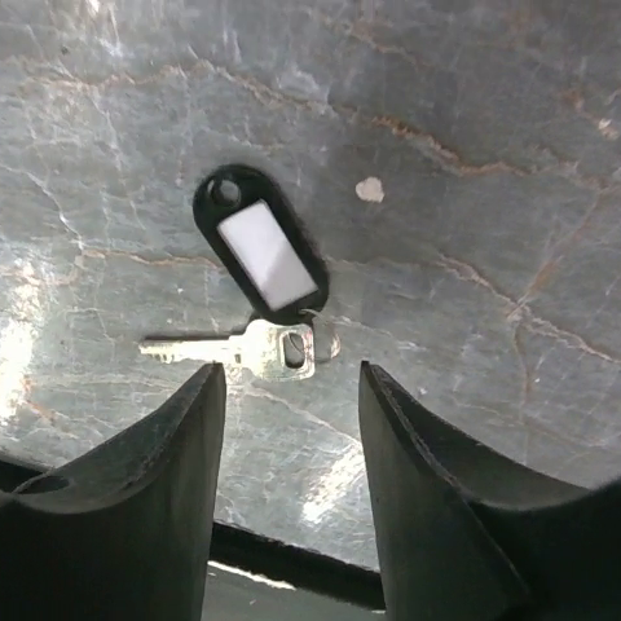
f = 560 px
### If a level laser beam moves upward across the image from its bottom, which of the silver key seen at (x=229, y=348) or the black tag seen at (x=260, y=251) does it cross first?
the silver key

### Suppose the wrist-camera picture is spun 180 degrees. Of the black tag seen at (x=260, y=251) or the silver key seen at (x=229, y=348), which ends up closer to the image's bottom?
the black tag

